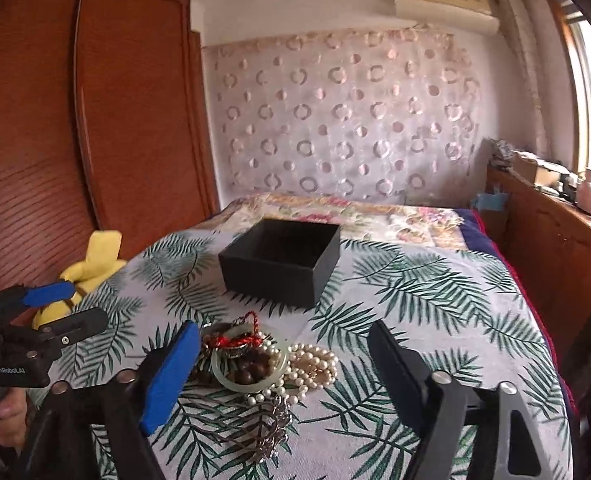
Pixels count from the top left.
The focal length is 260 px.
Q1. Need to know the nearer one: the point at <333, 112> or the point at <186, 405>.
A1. point at <186, 405>

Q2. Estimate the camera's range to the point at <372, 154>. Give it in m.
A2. 1.97

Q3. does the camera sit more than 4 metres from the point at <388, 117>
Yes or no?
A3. No

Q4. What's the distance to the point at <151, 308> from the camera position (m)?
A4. 0.31

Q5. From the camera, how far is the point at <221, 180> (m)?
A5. 2.42

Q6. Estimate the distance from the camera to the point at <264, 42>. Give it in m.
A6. 1.74

